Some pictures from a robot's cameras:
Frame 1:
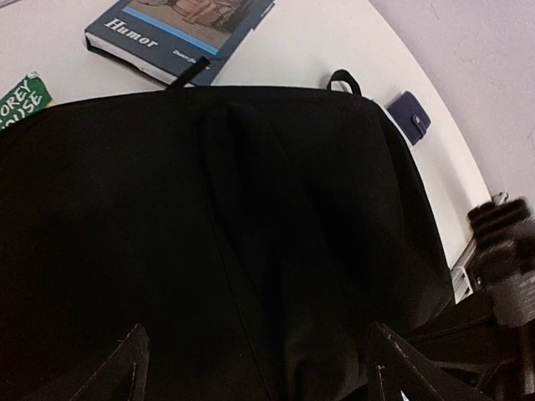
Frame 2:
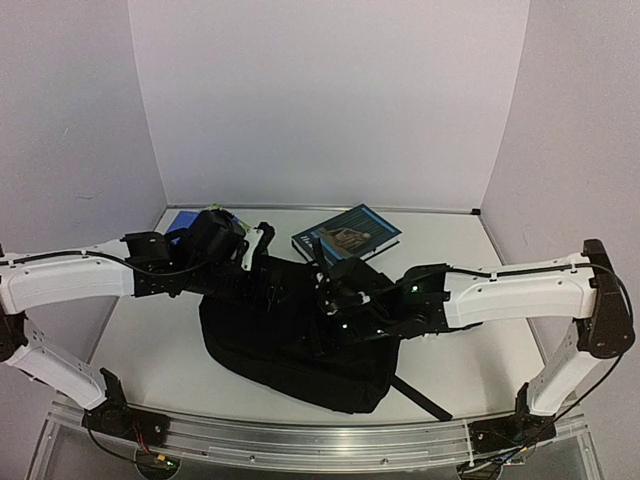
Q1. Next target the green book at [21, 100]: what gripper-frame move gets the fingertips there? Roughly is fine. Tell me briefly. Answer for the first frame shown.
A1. The green book at [21, 100] is 10 in to the left, 3 in up and 7 in forward.

